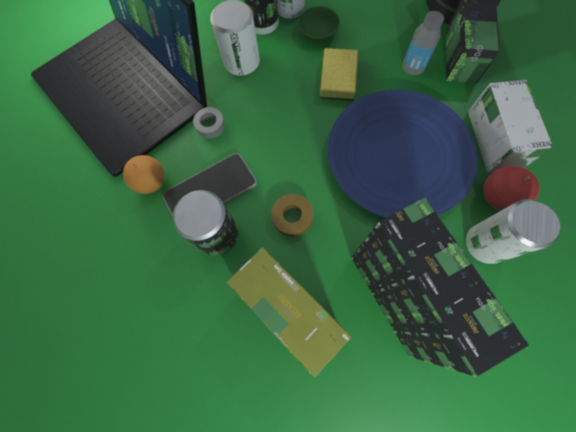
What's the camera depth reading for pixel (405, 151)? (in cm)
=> roughly 58.9 cm
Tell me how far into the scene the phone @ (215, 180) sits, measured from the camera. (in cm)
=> roughly 58.1 cm
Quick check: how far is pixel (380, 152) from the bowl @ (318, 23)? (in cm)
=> roughly 32.6 cm
